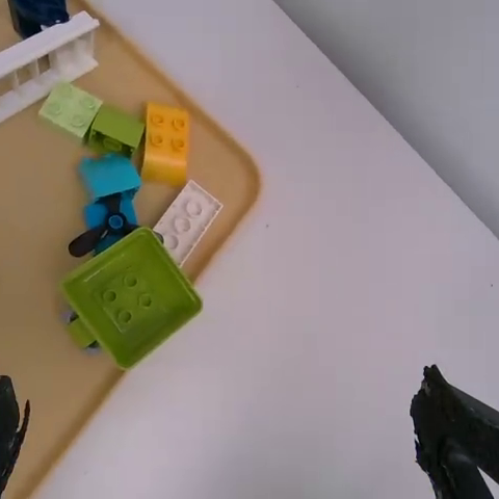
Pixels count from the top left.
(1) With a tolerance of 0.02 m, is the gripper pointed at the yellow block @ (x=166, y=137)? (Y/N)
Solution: N.
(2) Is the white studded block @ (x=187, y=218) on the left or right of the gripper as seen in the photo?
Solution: Left.
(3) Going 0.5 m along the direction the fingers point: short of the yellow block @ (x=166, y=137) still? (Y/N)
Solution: N.
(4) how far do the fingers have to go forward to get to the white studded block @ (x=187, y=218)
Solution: Around 0.209 m.
